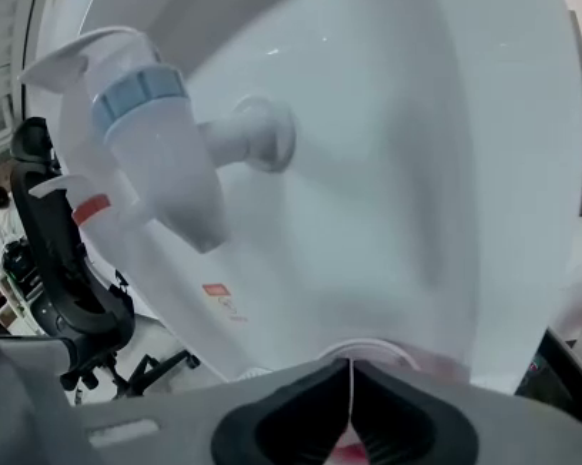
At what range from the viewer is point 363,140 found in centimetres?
6.8

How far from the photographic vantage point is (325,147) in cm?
7.7

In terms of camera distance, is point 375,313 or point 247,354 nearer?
point 375,313

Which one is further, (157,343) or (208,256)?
(157,343)

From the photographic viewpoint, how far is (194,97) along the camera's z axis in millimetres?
97

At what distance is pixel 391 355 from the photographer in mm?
104

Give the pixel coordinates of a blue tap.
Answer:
[151, 123]

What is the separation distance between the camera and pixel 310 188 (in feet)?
0.29

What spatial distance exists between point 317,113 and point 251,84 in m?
0.03

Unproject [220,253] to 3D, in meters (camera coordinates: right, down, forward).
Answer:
(-0.048, 0.013, 0.148)

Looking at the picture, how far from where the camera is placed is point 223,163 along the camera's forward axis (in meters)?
0.08

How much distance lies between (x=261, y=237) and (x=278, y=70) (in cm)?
7.8

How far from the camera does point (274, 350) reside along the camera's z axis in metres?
0.18

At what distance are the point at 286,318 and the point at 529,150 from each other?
15.6 cm

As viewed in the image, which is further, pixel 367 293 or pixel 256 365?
pixel 256 365

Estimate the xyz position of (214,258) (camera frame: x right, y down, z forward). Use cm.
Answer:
(-5.5, 1.8, 15.5)

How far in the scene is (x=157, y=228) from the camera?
0.18 meters

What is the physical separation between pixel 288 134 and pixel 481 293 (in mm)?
90
